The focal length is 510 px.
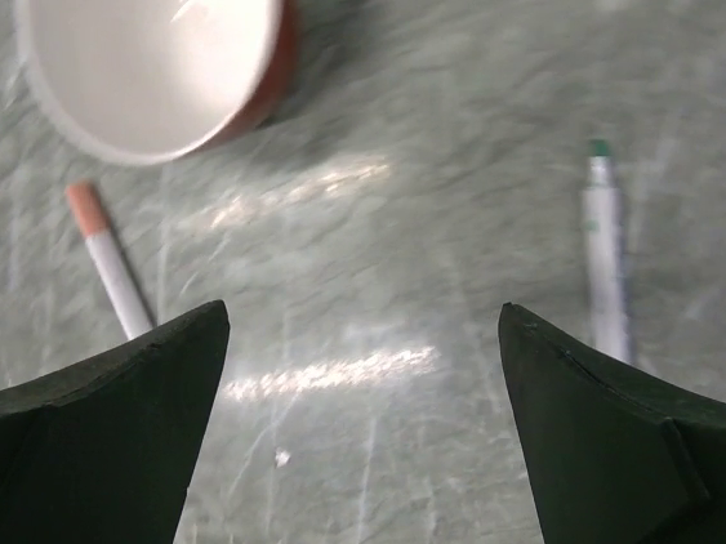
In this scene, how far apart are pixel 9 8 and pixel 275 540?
1.093 feet

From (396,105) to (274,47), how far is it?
6.8cm

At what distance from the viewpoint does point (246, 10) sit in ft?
0.74

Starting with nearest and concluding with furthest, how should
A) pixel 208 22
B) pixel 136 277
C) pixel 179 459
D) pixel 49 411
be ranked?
pixel 49 411, pixel 179 459, pixel 208 22, pixel 136 277

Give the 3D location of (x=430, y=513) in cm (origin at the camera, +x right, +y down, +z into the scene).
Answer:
(3.3, 11.9, 25.0)

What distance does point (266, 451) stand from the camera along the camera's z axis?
0.27 metres

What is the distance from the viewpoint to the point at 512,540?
24.0 centimetres

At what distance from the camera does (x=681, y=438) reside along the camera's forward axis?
61 millimetres

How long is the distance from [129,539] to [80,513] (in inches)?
0.77

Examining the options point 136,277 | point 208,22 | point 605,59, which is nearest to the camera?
point 605,59

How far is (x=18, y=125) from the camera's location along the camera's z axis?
0.29 meters

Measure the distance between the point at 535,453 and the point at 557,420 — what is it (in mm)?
19

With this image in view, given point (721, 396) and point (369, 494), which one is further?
point (369, 494)

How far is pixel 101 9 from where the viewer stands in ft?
0.73

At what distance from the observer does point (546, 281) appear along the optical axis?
0.22 meters

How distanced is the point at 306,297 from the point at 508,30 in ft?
0.50

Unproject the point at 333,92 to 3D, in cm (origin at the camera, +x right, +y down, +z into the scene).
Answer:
(-1.4, -8.5, 23.7)

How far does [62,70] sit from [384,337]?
184 mm

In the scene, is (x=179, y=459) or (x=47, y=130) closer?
(x=179, y=459)

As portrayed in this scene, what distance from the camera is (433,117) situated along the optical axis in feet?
0.74

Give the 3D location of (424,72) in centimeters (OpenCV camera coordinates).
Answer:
(2.8, -9.0, 22.4)

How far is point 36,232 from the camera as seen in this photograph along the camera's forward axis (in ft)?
0.99
